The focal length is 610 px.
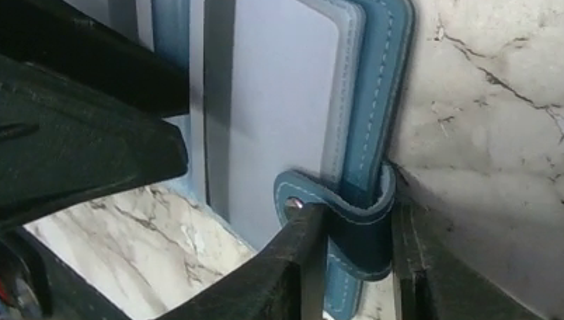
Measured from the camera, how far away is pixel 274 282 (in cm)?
9.6

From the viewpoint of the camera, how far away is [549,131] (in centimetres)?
11.2

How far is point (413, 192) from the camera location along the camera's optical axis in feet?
0.48

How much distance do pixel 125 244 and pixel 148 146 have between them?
0.486ft

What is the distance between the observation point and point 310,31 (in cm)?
14.0

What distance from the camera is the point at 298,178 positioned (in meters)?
0.16

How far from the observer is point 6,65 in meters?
0.15

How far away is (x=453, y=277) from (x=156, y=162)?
0.307 feet

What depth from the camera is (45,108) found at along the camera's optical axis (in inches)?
5.99

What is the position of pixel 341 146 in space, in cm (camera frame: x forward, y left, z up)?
(14.6, -1.5, 0.3)

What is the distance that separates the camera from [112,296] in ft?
1.13

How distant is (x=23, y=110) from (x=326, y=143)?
7.0 cm

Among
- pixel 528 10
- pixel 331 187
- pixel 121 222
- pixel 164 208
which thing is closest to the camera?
pixel 528 10

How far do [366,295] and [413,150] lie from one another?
55 mm

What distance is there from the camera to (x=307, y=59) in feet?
0.47

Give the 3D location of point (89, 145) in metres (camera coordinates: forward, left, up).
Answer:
(0.159, 0.046, 0.004)

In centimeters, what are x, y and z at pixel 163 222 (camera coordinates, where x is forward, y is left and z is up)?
(25.9, 4.6, -2.5)

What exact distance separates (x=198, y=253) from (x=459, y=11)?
159 mm

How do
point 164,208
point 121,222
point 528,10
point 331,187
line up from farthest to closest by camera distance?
point 121,222
point 164,208
point 331,187
point 528,10

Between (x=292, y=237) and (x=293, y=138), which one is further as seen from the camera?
(x=293, y=138)

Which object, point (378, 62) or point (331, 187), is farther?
point (331, 187)

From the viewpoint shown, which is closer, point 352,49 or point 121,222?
point 352,49

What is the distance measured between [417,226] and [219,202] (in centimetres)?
8.7
